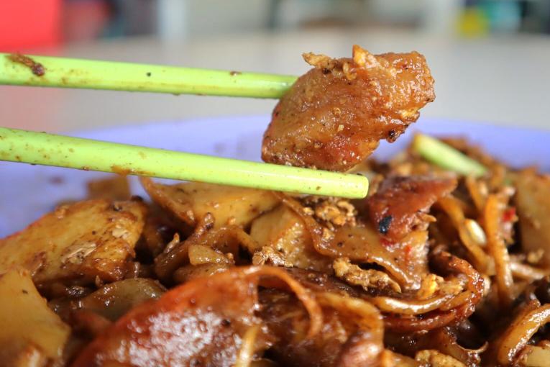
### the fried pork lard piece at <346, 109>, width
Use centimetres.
2.4 centimetres, roughly.

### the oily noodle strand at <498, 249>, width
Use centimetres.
0.4 centimetres, roughly.

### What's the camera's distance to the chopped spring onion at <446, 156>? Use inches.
I'd say 10.9 inches.

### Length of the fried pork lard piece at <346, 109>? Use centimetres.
I make the fried pork lard piece at <346, 109> about 4.1 centimetres.

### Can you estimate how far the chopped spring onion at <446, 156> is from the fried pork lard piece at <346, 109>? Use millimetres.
Approximately 96 millimetres.

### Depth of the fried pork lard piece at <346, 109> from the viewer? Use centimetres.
Roughly 18.8 centimetres.

